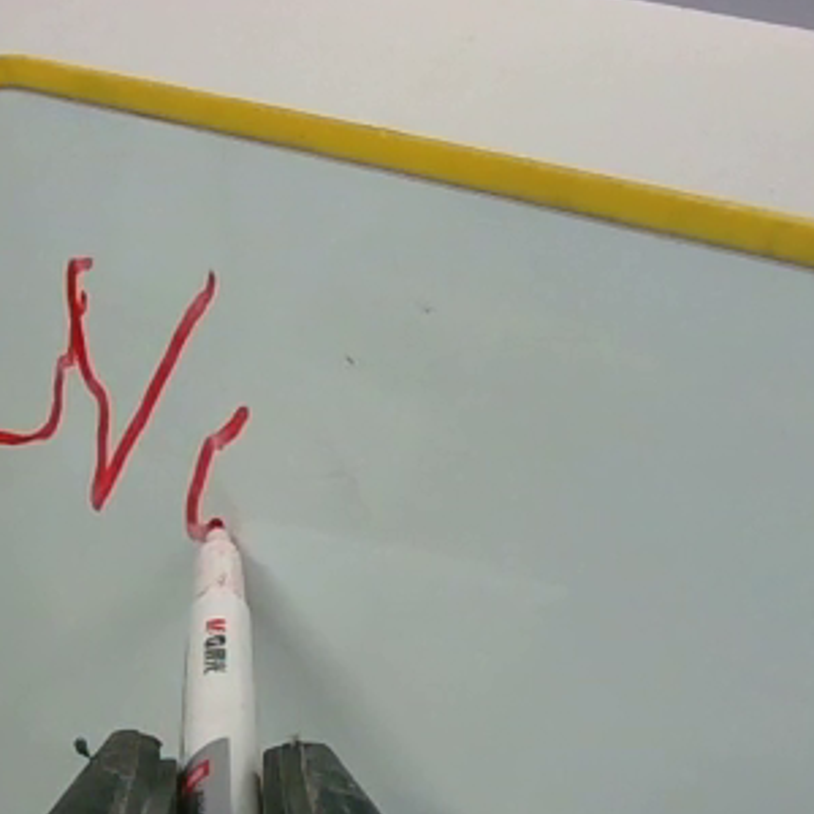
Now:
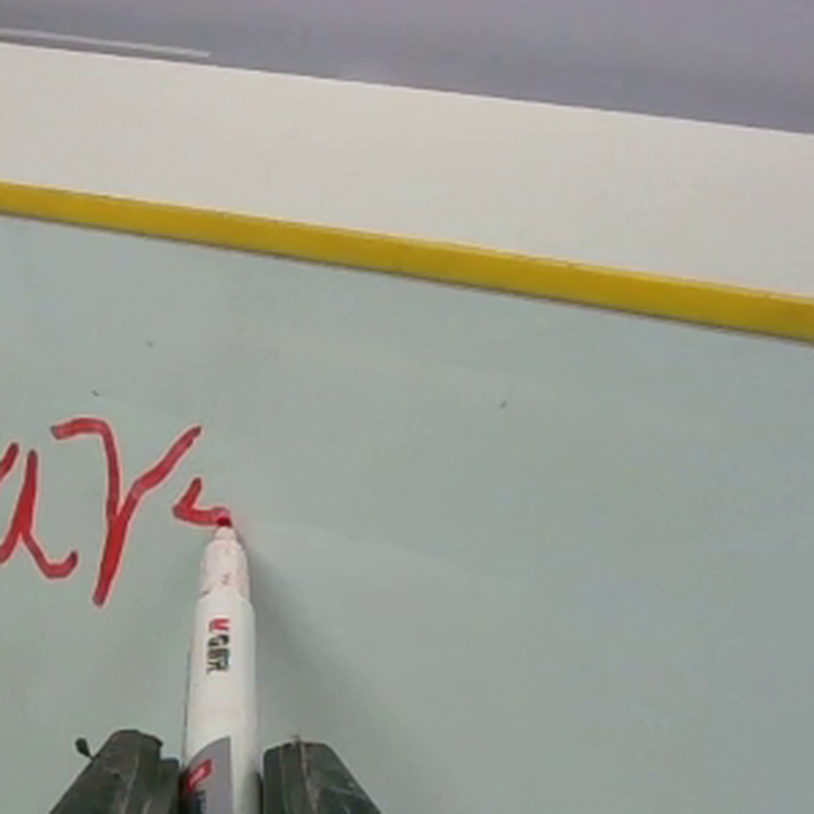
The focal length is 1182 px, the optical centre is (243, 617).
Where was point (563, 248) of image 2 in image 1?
[769, 199]
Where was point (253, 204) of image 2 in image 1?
[426, 125]
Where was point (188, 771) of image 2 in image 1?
on the gripper
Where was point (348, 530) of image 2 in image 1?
[649, 553]
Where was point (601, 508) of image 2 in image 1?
out of view
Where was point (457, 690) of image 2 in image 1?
[763, 753]
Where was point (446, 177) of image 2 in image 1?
[641, 110]
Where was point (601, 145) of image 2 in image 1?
out of view
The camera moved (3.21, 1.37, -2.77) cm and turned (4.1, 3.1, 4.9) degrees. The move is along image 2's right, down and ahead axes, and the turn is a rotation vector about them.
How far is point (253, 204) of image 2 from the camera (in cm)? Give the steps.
Match in image 1: (426, 125)
Lens distortion: small
With the camera's turn undone = (426, 125) rotated by (-4.1, -3.1, -4.9) degrees = (319, 213)
Parallax in x = 319 - 253 = 66 px
Pixels from centre = 319 - 243 = 76 px
Depth = (focal length × move right - pixels from centre × move ahead) / parallax = (1182 × 3.21 - 76 × (-2.77)) / 66 = (3794.22 - (-210.52)) / 66 = 4004.74 / 66 = 60.7 cm
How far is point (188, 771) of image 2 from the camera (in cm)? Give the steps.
Match in image 1: it moves with the camera, so can't triangulate
Depth by eye ≈ 13.9 cm
